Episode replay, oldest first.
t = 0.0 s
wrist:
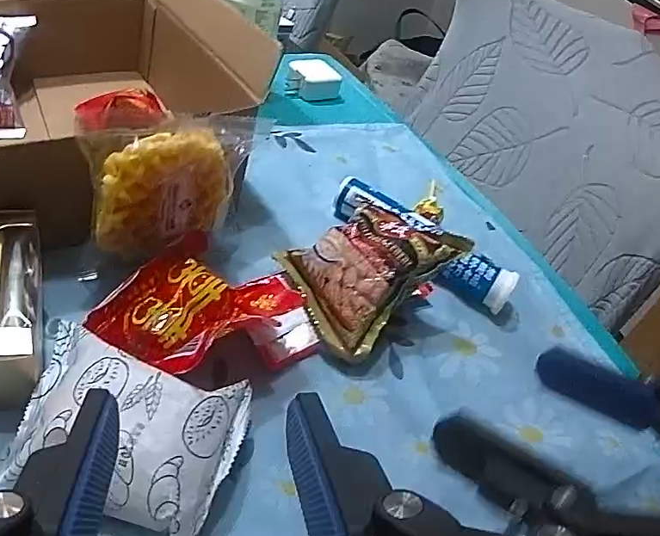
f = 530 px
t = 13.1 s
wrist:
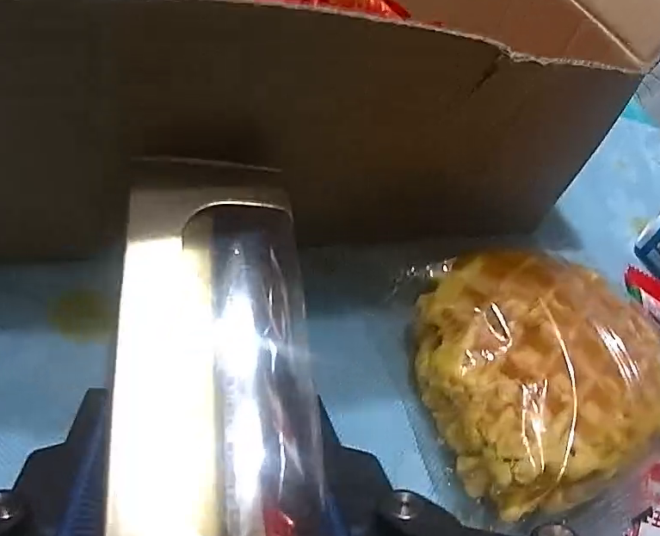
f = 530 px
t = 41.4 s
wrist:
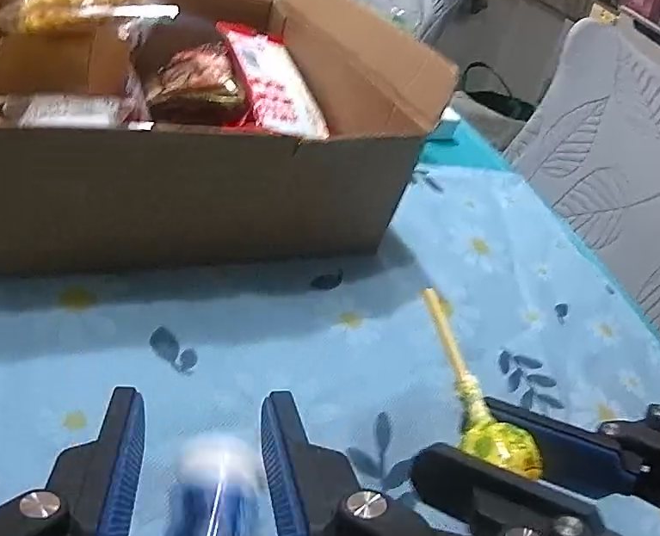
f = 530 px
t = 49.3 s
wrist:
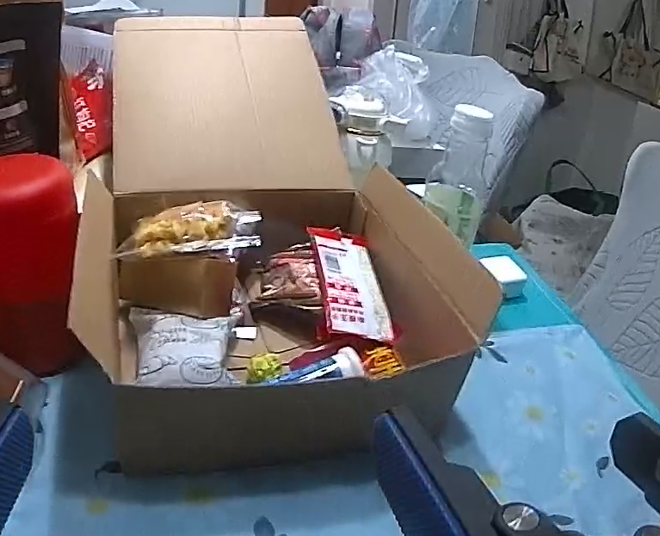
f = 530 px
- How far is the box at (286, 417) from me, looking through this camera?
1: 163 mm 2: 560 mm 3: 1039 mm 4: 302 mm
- 4
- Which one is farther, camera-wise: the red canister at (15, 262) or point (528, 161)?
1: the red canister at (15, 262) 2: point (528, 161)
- 2
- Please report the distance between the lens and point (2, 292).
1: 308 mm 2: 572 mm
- 1
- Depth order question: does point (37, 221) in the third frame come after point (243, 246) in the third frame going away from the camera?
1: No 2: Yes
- 1
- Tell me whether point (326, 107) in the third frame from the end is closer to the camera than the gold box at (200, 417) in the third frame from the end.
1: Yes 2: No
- 2
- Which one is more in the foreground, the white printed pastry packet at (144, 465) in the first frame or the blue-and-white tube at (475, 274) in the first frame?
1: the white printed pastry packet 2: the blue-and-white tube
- 1
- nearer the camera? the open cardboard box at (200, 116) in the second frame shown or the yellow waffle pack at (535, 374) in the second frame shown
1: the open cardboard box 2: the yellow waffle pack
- 1
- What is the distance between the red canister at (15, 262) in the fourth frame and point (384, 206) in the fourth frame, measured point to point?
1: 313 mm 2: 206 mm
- 1
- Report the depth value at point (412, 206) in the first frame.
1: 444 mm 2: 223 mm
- 1
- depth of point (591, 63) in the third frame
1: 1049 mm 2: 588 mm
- 2
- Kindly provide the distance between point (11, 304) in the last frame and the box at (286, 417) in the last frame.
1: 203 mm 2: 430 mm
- 1
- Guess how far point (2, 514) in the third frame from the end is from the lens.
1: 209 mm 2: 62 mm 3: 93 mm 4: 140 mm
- 2
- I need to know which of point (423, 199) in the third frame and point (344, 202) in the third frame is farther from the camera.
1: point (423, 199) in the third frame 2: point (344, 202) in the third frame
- 1
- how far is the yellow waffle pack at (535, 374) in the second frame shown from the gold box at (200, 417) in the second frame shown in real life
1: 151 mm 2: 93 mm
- 2
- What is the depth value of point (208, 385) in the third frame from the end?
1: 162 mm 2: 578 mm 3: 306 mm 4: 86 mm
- 4
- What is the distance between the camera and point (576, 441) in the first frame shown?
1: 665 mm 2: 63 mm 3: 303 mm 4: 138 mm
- 3
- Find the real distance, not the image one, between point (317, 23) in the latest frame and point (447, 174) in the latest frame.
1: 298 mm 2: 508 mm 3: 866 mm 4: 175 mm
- 2
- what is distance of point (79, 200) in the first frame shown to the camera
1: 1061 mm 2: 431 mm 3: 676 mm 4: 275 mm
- 4
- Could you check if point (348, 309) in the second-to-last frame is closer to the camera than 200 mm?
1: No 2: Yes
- 1
